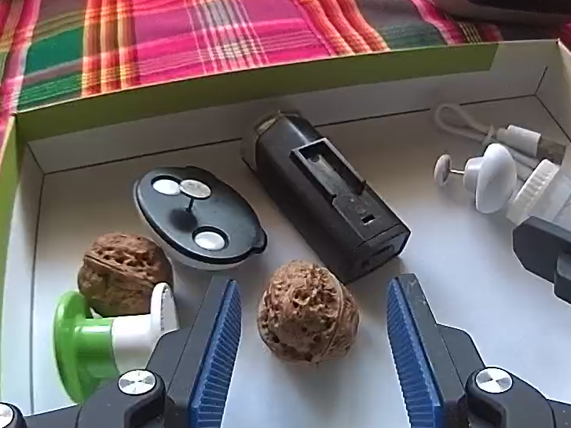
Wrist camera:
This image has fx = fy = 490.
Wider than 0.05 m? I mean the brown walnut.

no

